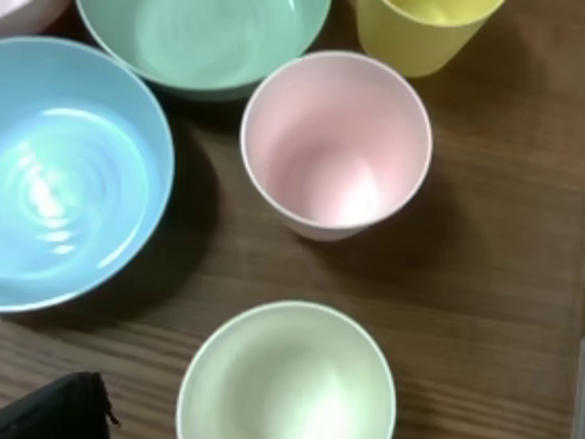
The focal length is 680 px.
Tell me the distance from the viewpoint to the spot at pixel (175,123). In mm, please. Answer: roughly 363 mm
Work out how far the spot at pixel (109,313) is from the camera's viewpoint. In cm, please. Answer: roughly 34.2 cm
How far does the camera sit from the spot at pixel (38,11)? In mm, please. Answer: roughly 339 mm
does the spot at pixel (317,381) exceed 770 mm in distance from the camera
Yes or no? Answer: no
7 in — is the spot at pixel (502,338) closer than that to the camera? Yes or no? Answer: no
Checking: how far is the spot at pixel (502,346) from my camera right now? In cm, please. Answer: roughly 33.9 cm
